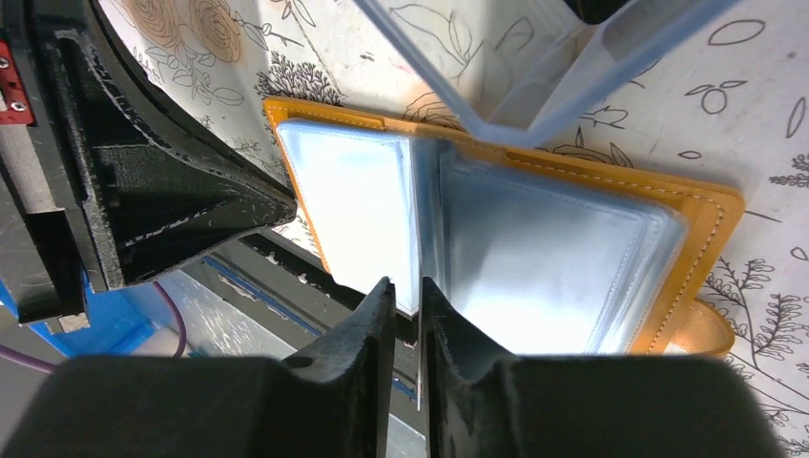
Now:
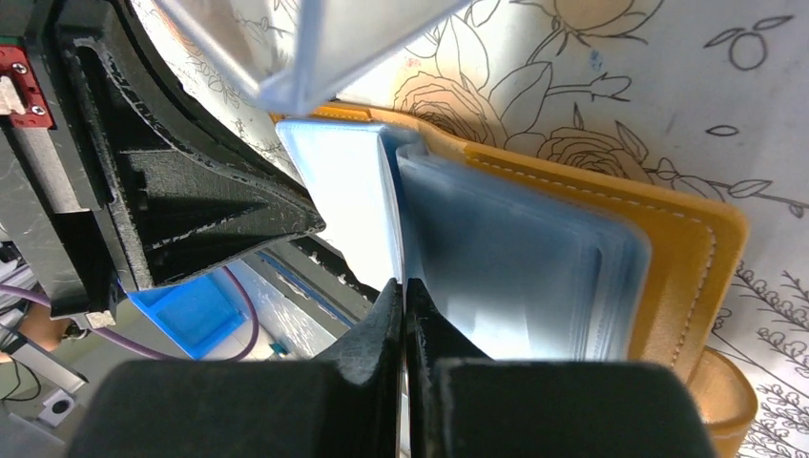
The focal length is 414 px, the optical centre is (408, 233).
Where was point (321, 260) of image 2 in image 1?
[279, 259]
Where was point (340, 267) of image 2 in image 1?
[300, 267]
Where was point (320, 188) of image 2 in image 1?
[307, 189]
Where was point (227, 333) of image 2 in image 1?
[135, 344]
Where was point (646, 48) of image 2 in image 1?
[643, 91]
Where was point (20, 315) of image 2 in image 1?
out of view
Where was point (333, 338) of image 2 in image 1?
[278, 340]
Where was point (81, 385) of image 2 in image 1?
out of view
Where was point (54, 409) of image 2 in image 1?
out of view
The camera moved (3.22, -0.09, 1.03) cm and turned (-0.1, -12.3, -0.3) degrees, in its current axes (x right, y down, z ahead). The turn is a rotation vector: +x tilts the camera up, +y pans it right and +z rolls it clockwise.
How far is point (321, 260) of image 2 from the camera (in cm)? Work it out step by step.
Same point in image 1: (279, 259)
Lens distortion: small
Corrected for the turn = (279, 259) rotated by (0.1, 12.3, 0.3) degrees = (372, 257)
Shift in x = 372 - 321 = 51 px
Pixels from centre = 372 - 408 = -36 px
Depth = (focal length * move right - pixels from centre * move ahead) / shift = (414 * 3.22 - (-36) * 1.03) / 51 = (1333.08 - (-37.08)) / 51 = 1370.16 / 51 = 26.9 cm
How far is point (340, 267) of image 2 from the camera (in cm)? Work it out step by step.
Same point in image 1: (300, 267)
Lens distortion: small
Corrected for the turn = (300, 267) rotated by (0.1, 12.3, 0.3) degrees = (391, 265)
Shift in x = 391 - 340 = 51 px
Pixels from centre = 391 - 408 = -17 px
Depth = (focal length * move right - pixels from centre * move ahead) / shift = (414 * 3.22 - (-17) * 1.03) / 51 = (1333.08 - (-17.51)) / 51 = 1350.59 / 51 = 26.5 cm
